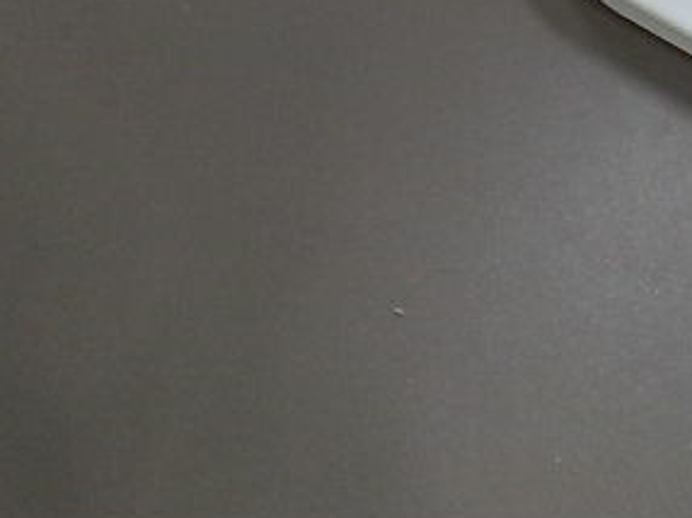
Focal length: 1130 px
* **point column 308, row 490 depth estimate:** 232 millimeters
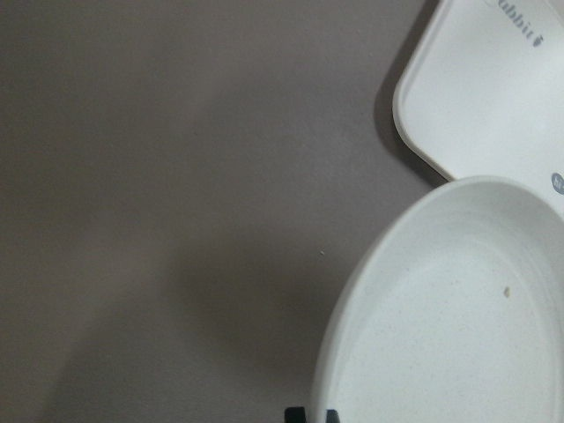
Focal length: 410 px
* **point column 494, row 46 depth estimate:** 341 millimeters
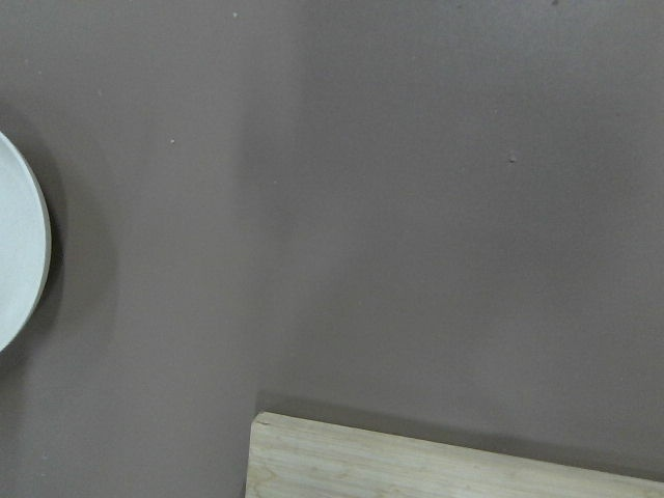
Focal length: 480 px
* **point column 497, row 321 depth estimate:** 297 millimeters
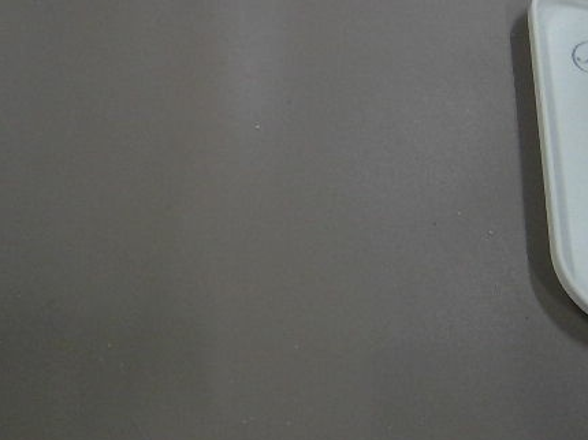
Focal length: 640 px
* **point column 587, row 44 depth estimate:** 391 millimeters
